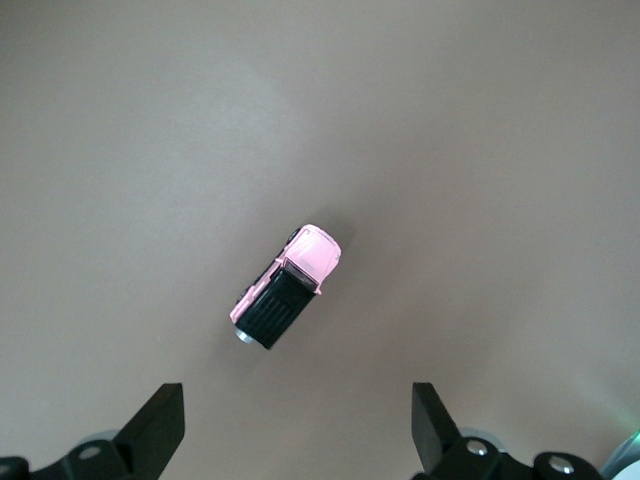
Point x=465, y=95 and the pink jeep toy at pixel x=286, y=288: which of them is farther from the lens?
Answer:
point x=465, y=95
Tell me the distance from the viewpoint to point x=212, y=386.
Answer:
41.3 cm
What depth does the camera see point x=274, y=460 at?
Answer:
43.4 cm
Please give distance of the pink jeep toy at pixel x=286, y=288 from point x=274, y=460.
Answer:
21.7 cm
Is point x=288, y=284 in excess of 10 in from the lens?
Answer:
yes
